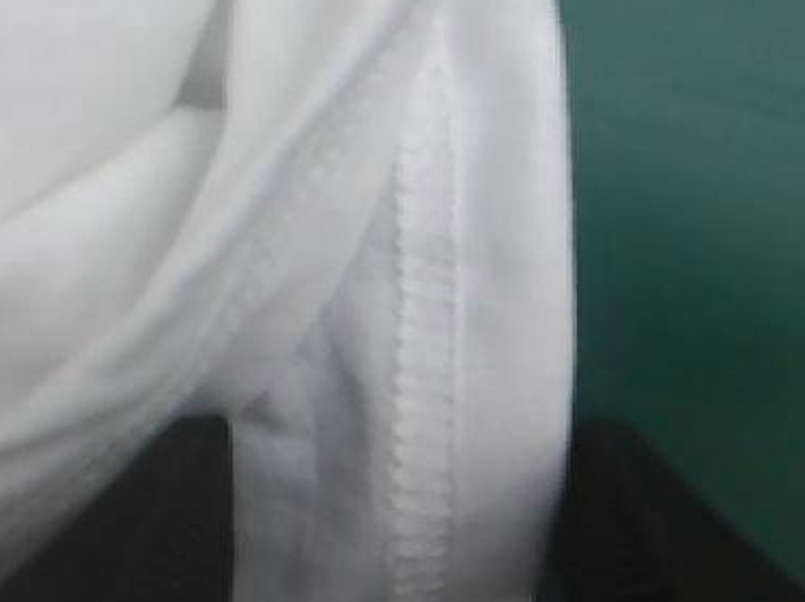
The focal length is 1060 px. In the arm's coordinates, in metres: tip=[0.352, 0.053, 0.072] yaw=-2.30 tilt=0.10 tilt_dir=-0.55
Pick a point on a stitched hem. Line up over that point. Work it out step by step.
Stitched hem: at (418, 375)
Where the gripper would land: (401, 495)
Gap right in the picture ≈ 0.002 m
Gap up in the picture ≈ 0.019 m
Picture right, in the arm's axes = (cos(yaw), sin(yaw)) = (cos(-2.30), sin(-2.30)) = (-0.666, -0.746)
Picture up, in the arm's axes = (-sin(yaw), cos(yaw)) = (0.746, -0.666)
Move = gap right · picture right + gap up · picture up = 0.002 · (-0.666, -0.746) + 0.019 · (0.746, -0.666) = (0.013, -0.014) m
Target = tip + move = (0.352, 0.053) + (0.013, -0.014) = (0.365, 0.039) m
Length of the move = √(0.013² + (-0.014)²) = 0.019 m
Lined up before moving (within 0.02 m)? 0.019 < 0.02, so yes
